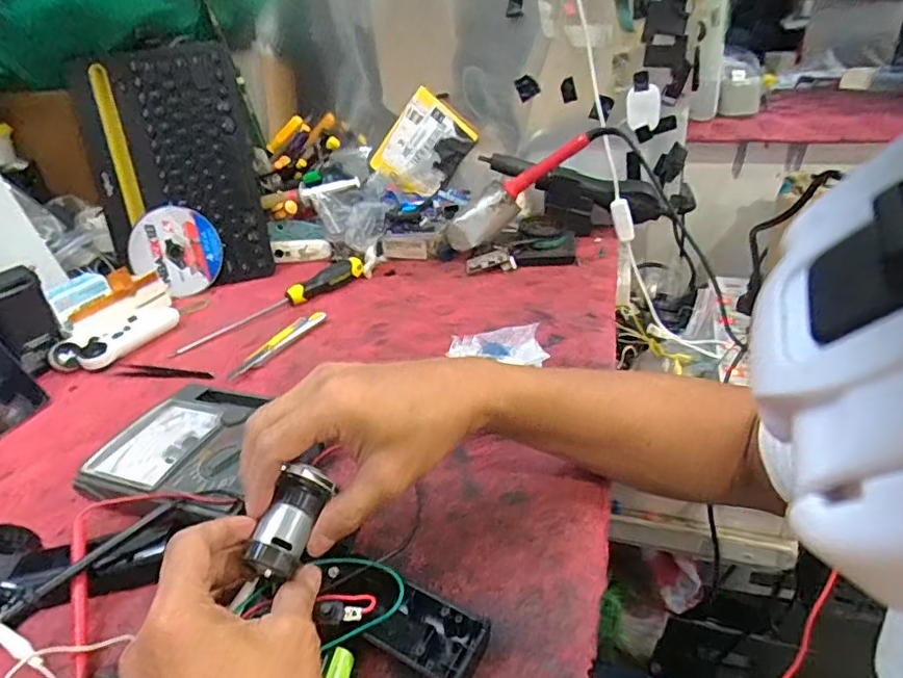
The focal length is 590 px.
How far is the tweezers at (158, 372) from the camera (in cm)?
60.2
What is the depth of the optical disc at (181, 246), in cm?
76.5
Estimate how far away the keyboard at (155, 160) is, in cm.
75.8
